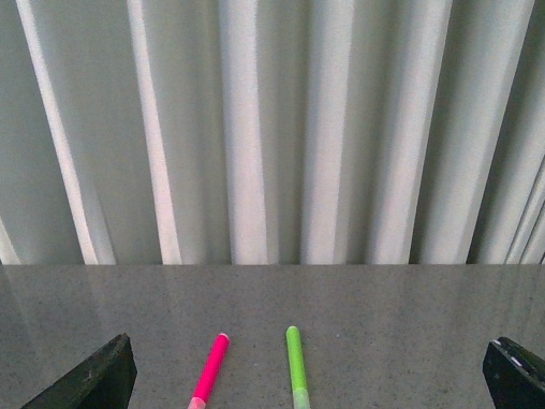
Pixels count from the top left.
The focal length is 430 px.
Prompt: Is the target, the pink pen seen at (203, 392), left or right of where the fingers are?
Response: Left

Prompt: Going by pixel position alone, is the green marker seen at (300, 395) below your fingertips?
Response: Yes

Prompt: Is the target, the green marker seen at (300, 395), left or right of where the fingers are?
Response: Right

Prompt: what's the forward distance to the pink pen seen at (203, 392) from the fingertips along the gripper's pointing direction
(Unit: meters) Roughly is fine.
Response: 0.22 m

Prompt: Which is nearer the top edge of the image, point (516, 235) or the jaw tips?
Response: Point (516, 235)

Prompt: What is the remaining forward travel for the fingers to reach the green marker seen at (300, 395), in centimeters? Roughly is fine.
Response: 22 cm

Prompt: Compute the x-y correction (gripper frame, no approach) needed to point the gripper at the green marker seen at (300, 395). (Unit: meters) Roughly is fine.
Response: 0.03 m to the right; 0.26 m down

